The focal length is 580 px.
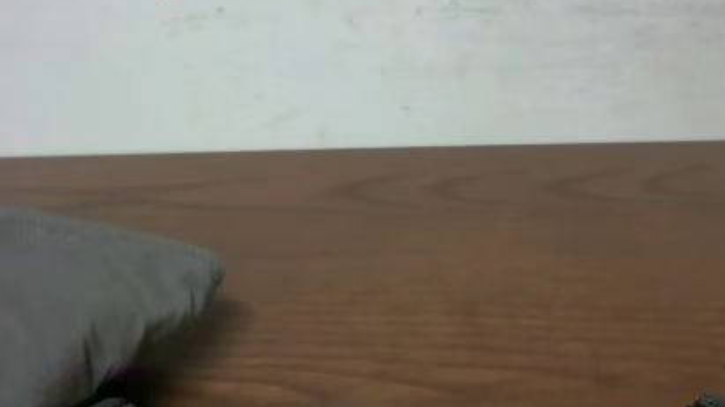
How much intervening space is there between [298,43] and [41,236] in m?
0.329

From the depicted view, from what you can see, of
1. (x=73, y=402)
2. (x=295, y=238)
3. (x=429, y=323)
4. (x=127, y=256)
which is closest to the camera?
(x=73, y=402)

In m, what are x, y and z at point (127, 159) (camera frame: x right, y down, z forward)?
(-0.240, -0.045, 0.616)

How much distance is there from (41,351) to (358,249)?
258 mm

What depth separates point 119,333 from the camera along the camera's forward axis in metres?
0.244

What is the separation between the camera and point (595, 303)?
373 mm

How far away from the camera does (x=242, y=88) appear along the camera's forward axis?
58.9 centimetres

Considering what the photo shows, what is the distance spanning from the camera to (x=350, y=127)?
0.603 meters

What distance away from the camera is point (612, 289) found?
385 mm

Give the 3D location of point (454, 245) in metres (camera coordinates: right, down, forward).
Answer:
(0.072, 0.033, 0.443)

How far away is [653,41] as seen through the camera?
551 mm

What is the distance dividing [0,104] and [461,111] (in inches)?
18.19

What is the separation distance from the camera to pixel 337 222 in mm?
484

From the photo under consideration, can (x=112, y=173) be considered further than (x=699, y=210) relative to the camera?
Yes

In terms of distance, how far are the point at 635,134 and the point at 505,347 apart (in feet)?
1.201

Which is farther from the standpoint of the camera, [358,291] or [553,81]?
[553,81]

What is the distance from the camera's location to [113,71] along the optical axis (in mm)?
586

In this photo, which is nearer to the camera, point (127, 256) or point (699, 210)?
point (127, 256)

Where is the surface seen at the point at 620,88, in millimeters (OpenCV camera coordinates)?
(266, -119, 574)

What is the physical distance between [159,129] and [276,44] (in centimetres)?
15.3

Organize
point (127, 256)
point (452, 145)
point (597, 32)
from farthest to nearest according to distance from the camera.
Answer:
point (452, 145)
point (597, 32)
point (127, 256)

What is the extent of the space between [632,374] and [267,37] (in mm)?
436

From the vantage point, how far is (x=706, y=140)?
0.596m
